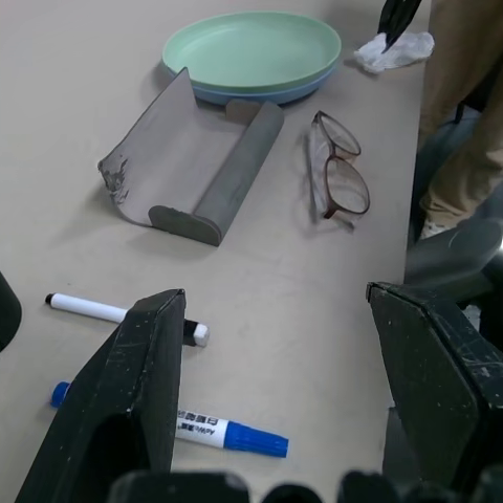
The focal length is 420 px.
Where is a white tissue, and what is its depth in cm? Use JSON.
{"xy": [414, 47], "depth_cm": 41.2}
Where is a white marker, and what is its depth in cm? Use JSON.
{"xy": [195, 332], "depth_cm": 22.2}
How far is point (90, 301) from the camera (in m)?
0.246
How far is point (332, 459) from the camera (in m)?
0.191
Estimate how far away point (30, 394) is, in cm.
21.3
